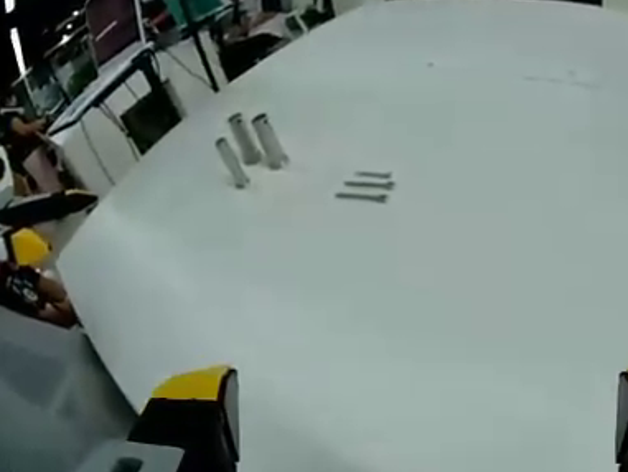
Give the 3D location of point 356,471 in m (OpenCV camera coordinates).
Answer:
(0.015, 0.137, 0.171)

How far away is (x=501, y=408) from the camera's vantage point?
0.160 metres

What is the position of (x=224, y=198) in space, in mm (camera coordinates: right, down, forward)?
(-108, -42, 408)

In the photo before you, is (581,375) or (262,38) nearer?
(581,375)

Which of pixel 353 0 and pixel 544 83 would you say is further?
pixel 353 0

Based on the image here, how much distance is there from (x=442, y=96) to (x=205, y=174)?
339 mm

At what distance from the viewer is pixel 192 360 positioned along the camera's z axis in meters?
0.269

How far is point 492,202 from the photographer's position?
0.856ft

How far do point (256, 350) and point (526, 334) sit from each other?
19.1 cm

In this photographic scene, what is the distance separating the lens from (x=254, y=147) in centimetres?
43.0

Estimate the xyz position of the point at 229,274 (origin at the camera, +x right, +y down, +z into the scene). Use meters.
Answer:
(-0.080, 0.036, 0.318)

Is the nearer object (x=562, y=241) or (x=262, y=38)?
(x=562, y=241)

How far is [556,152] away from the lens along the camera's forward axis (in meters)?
0.269

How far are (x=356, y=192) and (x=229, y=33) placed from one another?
95.90 inches

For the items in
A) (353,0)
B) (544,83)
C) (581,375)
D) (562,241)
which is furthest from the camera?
(353,0)

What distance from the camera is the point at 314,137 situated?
429 mm

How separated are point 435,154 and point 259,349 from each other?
246mm

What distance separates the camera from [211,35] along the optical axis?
2.068 metres

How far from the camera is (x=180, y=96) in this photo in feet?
6.732

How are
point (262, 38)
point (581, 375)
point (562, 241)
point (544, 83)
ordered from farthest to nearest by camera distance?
point (262, 38), point (544, 83), point (562, 241), point (581, 375)

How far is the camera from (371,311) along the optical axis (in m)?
0.239

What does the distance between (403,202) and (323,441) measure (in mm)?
206

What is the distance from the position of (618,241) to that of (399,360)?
7.43 inches
